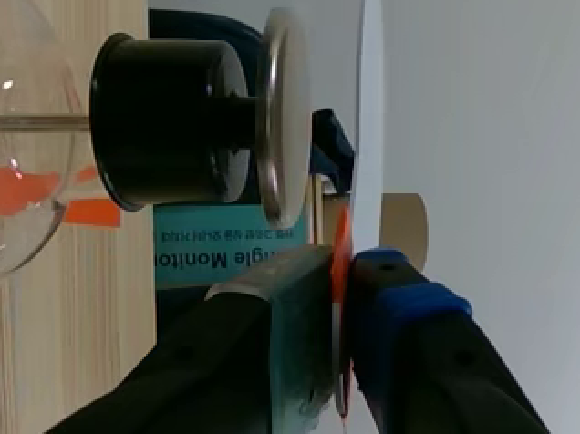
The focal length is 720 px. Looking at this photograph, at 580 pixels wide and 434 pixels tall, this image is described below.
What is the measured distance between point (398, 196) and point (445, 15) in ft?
1.248

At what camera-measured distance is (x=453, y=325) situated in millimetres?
98

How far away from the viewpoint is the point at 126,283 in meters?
0.486

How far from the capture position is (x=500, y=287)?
1.246 metres

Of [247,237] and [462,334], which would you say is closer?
[462,334]

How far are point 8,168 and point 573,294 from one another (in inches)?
48.20

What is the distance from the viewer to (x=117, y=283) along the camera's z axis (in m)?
0.472

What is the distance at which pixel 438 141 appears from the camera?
1.057 meters

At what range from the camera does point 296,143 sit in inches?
6.35

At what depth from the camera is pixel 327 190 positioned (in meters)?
0.646

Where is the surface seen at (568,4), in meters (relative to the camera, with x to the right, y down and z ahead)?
(0.359, -0.278, 0.895)

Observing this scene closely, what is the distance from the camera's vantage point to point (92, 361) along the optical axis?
0.431 meters

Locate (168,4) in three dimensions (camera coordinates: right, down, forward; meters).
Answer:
(-0.153, -0.274, 0.974)

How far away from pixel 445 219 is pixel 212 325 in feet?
3.579

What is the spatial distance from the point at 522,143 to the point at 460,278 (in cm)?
30.4

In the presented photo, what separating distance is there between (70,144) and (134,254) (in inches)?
13.57

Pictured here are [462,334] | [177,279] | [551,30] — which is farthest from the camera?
[551,30]

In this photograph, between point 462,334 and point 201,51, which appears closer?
point 462,334

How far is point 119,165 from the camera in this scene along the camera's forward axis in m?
0.159

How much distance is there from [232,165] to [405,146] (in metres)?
0.931

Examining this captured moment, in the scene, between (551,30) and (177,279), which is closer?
(177,279)

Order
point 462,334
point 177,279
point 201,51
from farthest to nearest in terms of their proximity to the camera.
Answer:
point 177,279 > point 201,51 > point 462,334

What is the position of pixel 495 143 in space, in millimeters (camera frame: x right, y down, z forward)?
(306, -112, 1046)
